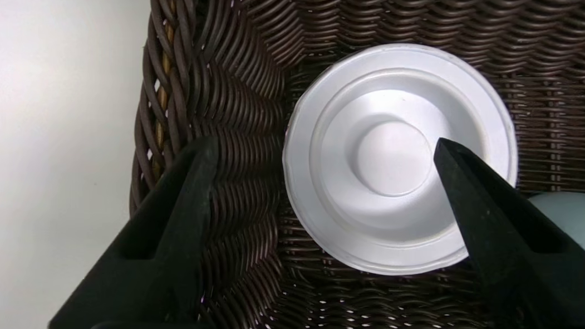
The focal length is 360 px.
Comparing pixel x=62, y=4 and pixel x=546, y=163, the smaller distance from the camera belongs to pixel x=546, y=163.
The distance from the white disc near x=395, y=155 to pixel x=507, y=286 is 105 mm.
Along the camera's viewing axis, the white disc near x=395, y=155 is 179 mm out.
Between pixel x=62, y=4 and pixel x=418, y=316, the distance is 288 mm.
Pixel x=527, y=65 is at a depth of 194 mm.
